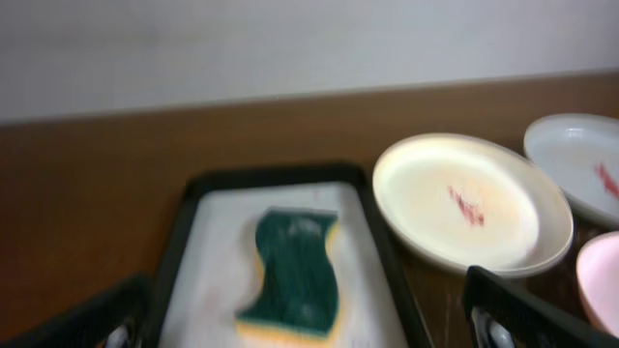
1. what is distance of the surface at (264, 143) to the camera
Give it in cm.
Approx. 47.2 centimetres.
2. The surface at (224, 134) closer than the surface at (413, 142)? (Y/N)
N.
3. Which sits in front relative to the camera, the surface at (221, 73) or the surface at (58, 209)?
The surface at (58, 209).
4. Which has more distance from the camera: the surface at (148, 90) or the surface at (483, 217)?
The surface at (148, 90).
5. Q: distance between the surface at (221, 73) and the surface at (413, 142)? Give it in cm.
Approx. 37.8 centimetres.
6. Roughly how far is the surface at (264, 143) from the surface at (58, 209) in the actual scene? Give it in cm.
Approx. 26.6 centimetres.
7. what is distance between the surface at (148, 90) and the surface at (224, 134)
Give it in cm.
Approx. 20.2 centimetres.
